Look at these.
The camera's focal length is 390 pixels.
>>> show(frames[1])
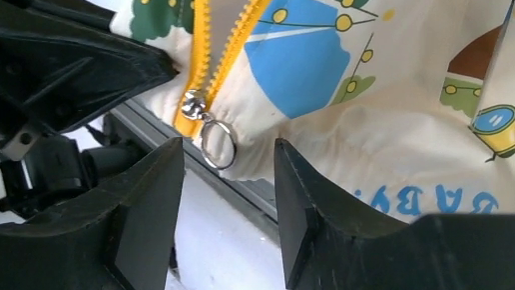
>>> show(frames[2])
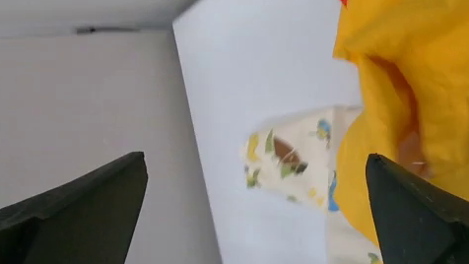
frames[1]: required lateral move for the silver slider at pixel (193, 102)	left
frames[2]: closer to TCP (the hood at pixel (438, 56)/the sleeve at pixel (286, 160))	the hood
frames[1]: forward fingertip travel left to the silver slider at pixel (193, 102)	2.1 centimeters
